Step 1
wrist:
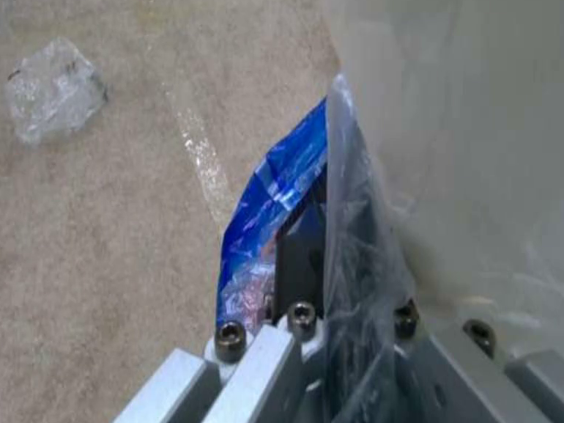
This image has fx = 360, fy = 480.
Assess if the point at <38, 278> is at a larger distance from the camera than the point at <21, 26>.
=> No.
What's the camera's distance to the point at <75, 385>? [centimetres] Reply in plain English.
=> 41.2 centimeters from the camera.
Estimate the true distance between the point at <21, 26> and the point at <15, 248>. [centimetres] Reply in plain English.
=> approx 33.0 centimeters
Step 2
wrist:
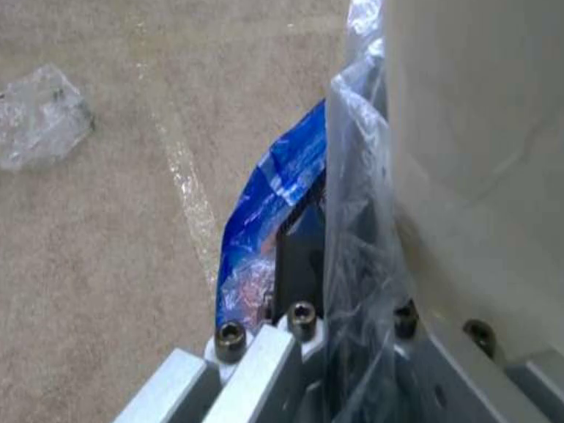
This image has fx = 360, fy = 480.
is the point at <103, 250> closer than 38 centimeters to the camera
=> No.
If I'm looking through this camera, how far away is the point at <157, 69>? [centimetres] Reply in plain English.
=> It's roughly 67.6 centimeters from the lens.
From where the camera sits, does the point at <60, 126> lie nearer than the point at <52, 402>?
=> No.
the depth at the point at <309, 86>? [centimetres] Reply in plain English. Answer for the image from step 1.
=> About 69.6 centimeters from the camera.
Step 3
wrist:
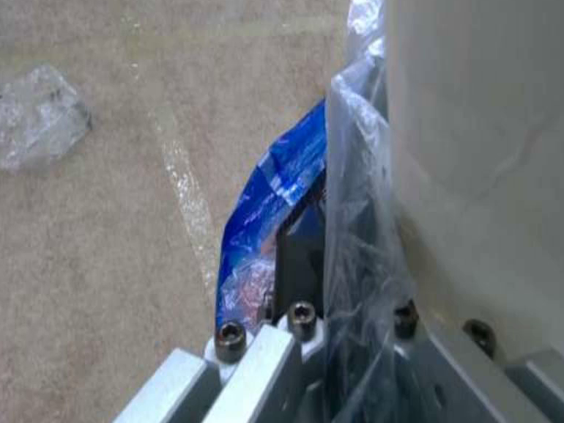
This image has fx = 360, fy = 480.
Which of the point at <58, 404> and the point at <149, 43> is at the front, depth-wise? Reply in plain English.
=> The point at <58, 404> is closer to the camera.
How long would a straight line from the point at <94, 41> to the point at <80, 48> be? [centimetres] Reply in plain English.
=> Best guess: 2.9 centimeters.
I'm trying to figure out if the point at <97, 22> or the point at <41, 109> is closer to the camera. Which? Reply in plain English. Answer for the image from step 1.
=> Closer: the point at <41, 109>
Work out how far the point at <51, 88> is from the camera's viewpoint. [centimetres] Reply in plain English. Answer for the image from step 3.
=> It's roughly 52.7 centimeters from the lens.
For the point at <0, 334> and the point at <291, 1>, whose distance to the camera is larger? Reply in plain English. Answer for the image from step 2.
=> It would be the point at <291, 1>.
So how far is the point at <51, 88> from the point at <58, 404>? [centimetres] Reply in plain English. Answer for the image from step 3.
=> Roughly 32.8 centimeters.
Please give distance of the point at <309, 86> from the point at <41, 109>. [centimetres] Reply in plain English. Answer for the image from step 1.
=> Around 43.5 centimeters, point to point.
